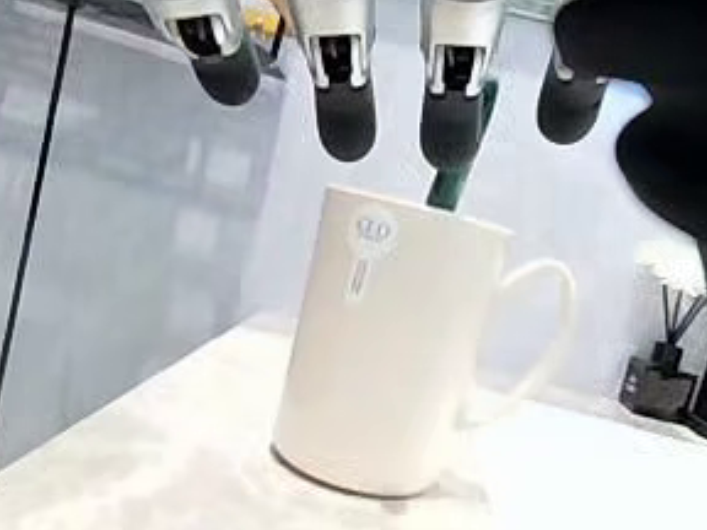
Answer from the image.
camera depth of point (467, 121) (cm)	17.7
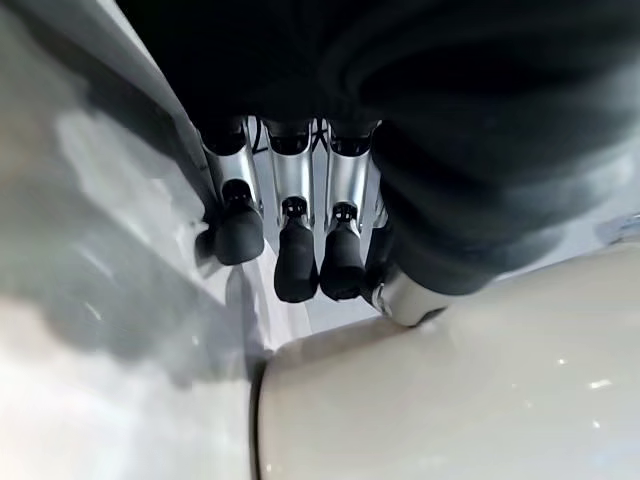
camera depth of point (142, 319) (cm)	7.1
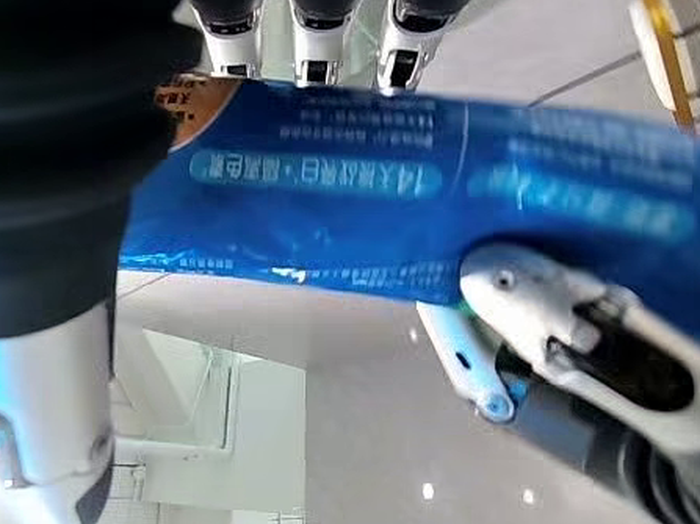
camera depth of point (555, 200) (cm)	12.4
